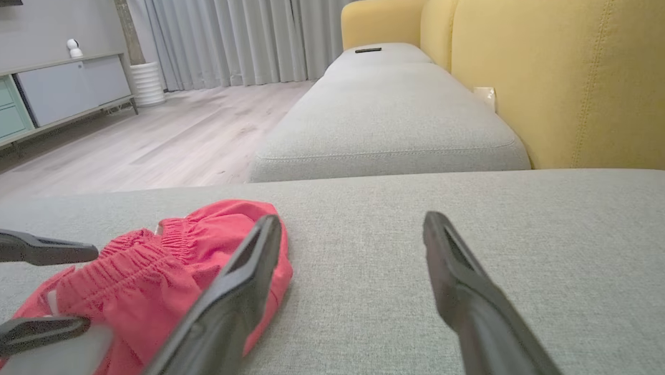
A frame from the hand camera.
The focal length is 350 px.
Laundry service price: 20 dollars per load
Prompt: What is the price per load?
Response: 20 dollars

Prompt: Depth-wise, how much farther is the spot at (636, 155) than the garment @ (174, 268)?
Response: about 32.3 centimeters

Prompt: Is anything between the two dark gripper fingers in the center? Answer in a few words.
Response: Nothing held between them

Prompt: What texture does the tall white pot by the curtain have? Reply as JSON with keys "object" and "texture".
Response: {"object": "white pot", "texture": "ribbed"}

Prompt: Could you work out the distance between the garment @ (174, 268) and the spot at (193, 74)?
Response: about 420.7 centimeters

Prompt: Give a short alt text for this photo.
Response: Pink garment on a gray and yellow sofa

